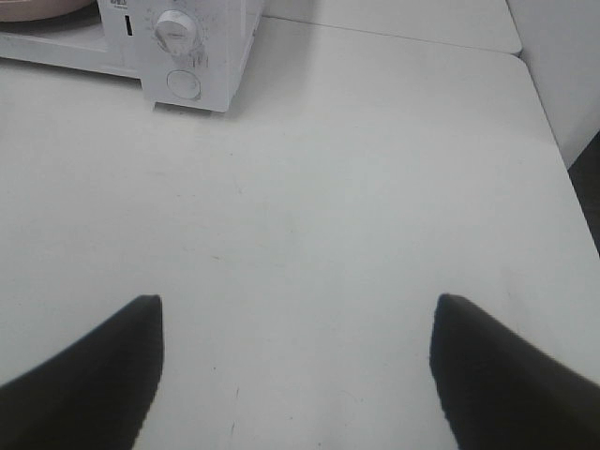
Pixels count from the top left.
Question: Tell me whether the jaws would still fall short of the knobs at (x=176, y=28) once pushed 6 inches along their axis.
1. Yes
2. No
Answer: 1.

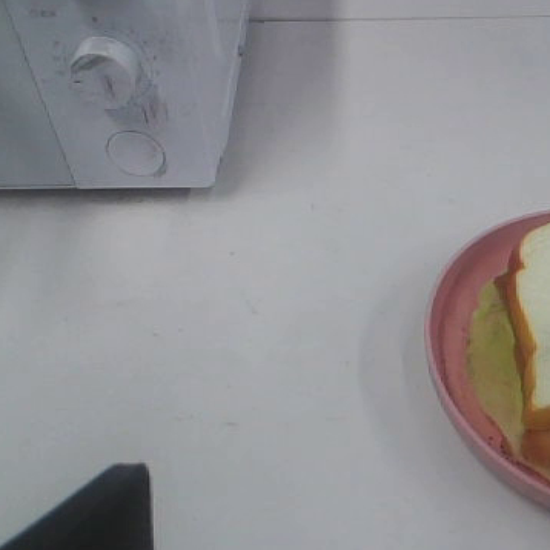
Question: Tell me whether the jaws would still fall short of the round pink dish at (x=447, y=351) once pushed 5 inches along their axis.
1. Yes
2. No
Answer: 1.

